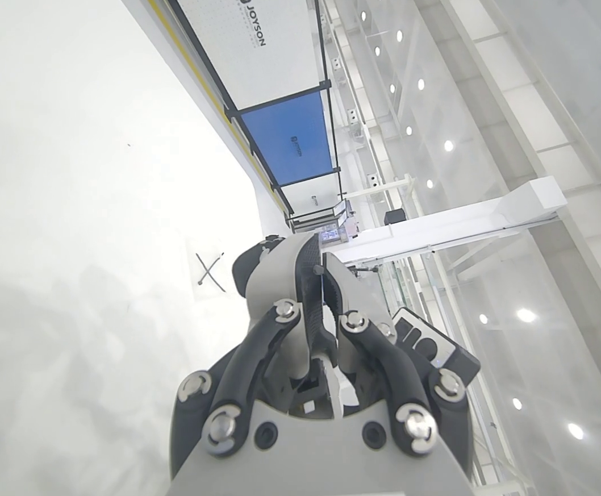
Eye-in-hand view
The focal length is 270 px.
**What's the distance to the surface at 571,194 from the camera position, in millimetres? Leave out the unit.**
2233

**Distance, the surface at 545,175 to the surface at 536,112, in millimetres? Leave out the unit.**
745

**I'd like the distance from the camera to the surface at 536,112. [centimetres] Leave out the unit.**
257

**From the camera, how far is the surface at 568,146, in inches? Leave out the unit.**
94

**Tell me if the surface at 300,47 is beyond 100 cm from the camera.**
Yes.

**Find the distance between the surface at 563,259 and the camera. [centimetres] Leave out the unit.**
243

